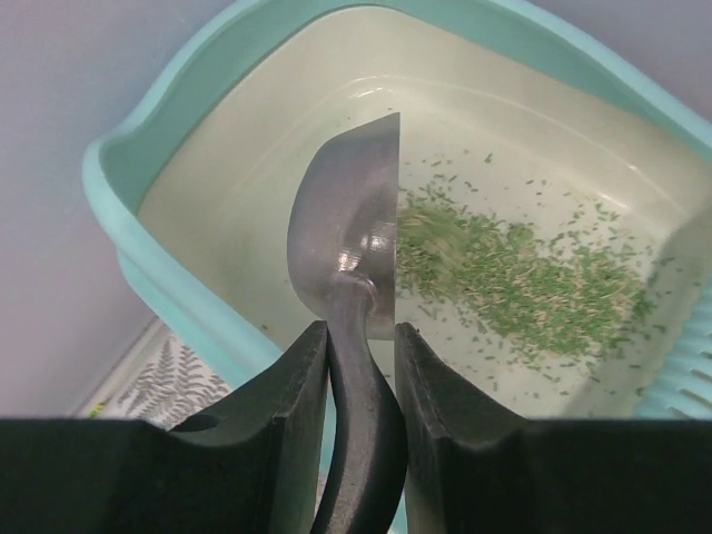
distance camera the surface at (32, 195)
(Unit: metres) Roughly is fine. 0.31 metres
Which of the two, the surface at (379, 86) or the surface at (698, 180), is further from the camera? the surface at (379, 86)
How far does the camera sit from the clean litter at (520, 278) (metres)? Roughly is fine. 0.40 metres
Which is more close to camera, the litter box at (175, 67) or the grey scoop at (350, 234)? the grey scoop
Looking at this photo, what's the depth of the surface at (646, 328) (metres)? Roughly is fine. 0.37 metres
Depth to the surface at (149, 344), please. (Unit: metres) Roughly is fine. 0.44 metres
